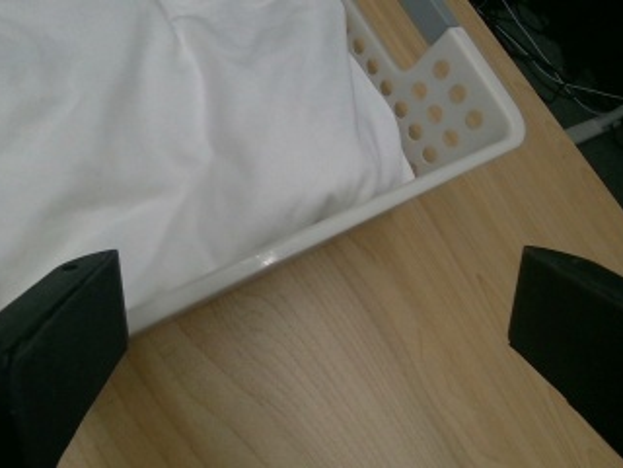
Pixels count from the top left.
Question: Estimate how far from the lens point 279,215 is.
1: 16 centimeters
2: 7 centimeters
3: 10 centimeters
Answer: 1

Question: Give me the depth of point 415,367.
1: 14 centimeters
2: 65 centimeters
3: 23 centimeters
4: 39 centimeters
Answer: 3

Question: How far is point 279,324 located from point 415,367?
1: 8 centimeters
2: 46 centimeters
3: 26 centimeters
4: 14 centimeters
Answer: 1

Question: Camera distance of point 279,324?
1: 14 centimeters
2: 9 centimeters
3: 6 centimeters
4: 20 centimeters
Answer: 4

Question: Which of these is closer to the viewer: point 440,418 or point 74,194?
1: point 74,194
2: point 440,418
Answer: 1

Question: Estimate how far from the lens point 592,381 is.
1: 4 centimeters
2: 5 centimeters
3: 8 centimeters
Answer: 3

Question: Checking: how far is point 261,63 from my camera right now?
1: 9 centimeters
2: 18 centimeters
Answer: 2

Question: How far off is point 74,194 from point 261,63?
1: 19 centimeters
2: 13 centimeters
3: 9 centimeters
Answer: 3

